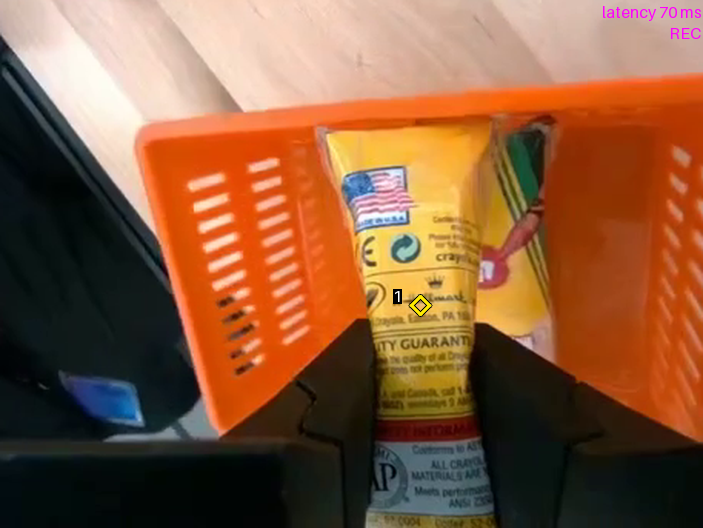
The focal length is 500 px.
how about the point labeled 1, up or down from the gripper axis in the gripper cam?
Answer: Should be up.
